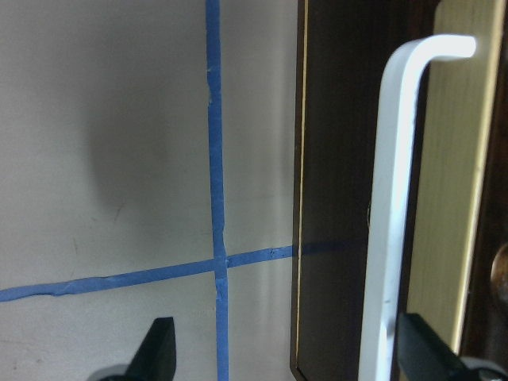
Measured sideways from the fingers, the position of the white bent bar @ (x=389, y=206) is 3.9 centimeters right.
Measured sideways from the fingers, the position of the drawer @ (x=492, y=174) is 7.3 centimeters right.
